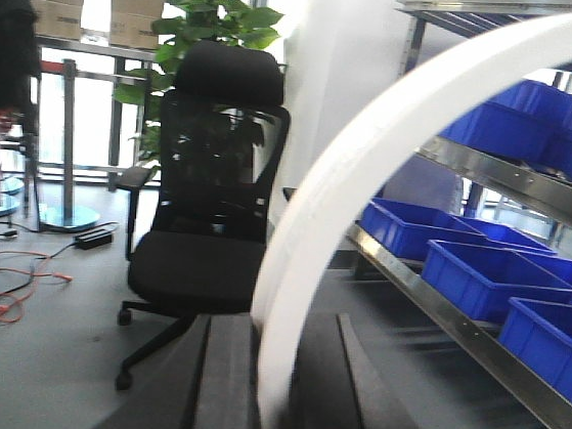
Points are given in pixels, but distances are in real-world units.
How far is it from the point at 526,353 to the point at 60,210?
225.1 cm

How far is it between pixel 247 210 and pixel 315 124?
0.661m

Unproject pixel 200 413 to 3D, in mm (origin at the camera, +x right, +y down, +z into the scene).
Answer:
(-13, 30, 76)

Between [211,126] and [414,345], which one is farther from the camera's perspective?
[414,345]

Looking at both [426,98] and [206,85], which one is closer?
[426,98]

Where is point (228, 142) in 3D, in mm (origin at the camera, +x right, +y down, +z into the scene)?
(-206, -258, 1796)

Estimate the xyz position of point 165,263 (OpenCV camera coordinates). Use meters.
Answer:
(-0.382, 0.155, 1.581)

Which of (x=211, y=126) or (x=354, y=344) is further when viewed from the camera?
(x=211, y=126)

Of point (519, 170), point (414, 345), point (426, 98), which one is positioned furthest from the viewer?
point (414, 345)

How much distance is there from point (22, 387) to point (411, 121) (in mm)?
1755

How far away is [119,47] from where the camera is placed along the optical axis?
2472 millimetres

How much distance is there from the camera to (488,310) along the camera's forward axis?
1.711 meters

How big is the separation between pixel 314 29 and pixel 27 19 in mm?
1284

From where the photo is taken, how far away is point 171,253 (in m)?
1.658

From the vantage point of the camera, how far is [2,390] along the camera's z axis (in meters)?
1.502

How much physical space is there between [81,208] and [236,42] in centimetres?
122.2

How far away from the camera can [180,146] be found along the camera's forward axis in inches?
69.45

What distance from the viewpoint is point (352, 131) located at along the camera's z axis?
0.094 meters

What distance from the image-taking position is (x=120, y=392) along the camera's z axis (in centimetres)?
158.3

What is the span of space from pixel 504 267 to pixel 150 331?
4.710ft

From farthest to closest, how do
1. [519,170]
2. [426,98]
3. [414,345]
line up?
1. [414,345]
2. [519,170]
3. [426,98]

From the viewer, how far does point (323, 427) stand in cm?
7.5

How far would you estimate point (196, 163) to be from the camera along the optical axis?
1.787m
